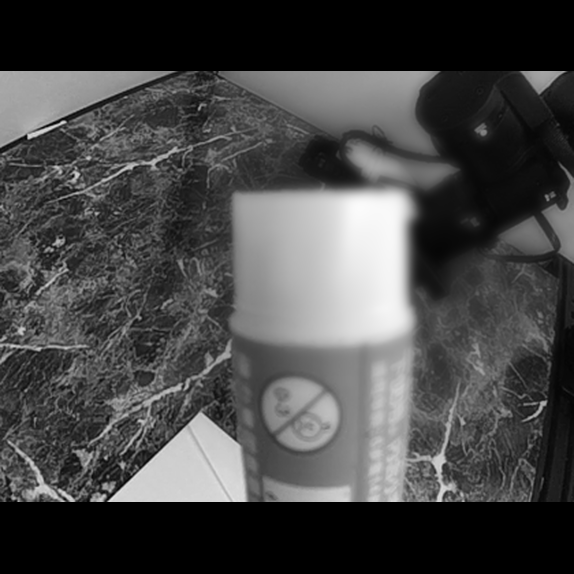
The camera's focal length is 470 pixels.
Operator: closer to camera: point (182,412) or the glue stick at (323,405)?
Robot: glue stick at (323,405)
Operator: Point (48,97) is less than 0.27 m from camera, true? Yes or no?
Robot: No.
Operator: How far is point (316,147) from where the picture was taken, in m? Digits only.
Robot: 0.342
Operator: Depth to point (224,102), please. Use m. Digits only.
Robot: 0.699
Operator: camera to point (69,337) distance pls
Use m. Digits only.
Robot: 0.373
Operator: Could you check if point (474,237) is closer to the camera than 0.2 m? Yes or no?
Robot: No.
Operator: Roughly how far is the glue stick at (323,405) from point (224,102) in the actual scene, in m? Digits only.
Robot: 0.722
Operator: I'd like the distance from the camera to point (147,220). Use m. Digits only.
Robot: 0.487
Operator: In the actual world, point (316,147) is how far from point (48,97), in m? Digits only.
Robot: 0.420
